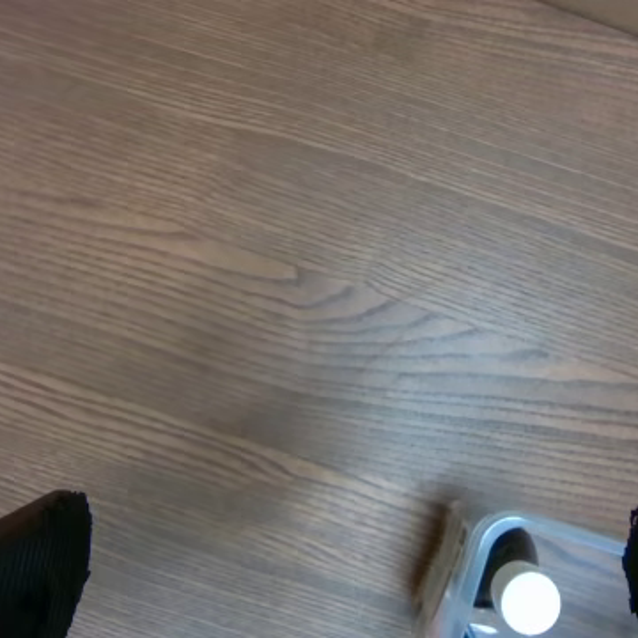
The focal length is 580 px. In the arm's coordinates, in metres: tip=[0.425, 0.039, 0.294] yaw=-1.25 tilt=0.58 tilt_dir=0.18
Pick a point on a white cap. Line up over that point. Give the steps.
White cap: at (525, 592)
Going straight down, the gripper lands at: (314, 420)
Offset right in the picture ≈ 0.101 m
Offset up in the picture ≈ -0.077 m
Picture right, in the arm's axes = (cos(yaw), sin(yaw)) = (cos(-1.25), sin(-1.25)) = (0.315, -0.949)
Picture up, in the arm's axes = (-sin(yaw), cos(yaw)) = (0.949, 0.315)
Move = offset right × picture right + offset up × picture up = 0.101 × (0.315, -0.949) + (-0.077) × (0.949, 0.315) = (-0.041, -0.120) m
New position = tip + move = (0.425, 0.039) + (-0.041, -0.120) = (0.384, -0.081) m
Distance to move = √((-0.041)² + (-0.120)²) = 0.127 m
Lined up already (within 0.02 m)? 0.127 ≥ 0.02, so no
